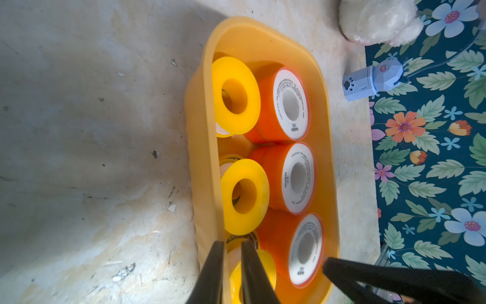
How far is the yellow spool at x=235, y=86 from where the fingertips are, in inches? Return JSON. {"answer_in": 4.5}
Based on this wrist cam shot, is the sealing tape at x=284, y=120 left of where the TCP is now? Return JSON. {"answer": false}
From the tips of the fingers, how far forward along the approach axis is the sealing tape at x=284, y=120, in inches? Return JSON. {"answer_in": 3.9}
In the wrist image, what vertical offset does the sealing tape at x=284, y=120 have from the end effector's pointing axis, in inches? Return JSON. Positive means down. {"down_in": -1.5}
